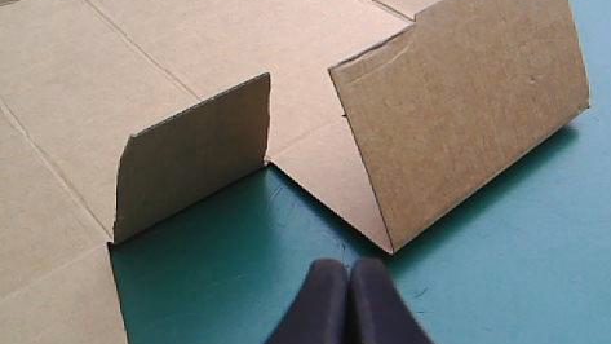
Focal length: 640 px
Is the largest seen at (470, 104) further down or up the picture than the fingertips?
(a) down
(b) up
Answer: (b) up
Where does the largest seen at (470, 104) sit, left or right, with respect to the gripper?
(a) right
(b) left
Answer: (a) right
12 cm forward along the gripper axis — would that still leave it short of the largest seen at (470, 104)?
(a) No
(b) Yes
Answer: (b) Yes
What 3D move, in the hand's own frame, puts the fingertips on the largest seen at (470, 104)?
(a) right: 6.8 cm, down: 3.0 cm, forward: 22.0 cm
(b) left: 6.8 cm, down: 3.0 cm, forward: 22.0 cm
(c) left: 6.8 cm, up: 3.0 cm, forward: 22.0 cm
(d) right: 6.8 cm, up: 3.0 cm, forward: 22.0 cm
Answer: (a) right: 6.8 cm, down: 3.0 cm, forward: 22.0 cm
